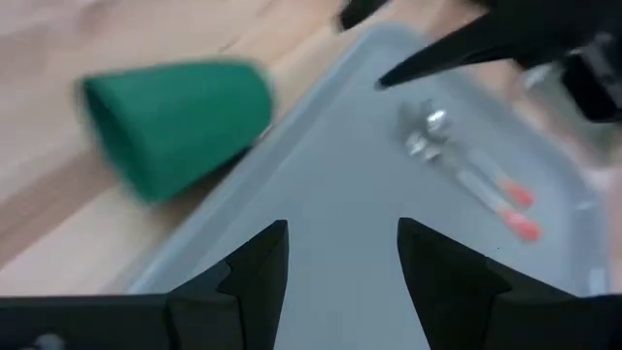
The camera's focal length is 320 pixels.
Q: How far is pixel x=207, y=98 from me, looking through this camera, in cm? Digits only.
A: 18.4
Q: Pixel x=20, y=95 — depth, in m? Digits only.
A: 0.207
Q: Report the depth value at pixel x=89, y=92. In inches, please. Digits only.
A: 6.7
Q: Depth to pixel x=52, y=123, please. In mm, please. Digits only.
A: 207
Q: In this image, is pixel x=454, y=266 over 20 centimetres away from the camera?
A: no
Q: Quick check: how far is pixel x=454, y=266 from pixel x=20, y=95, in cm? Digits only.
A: 27.5
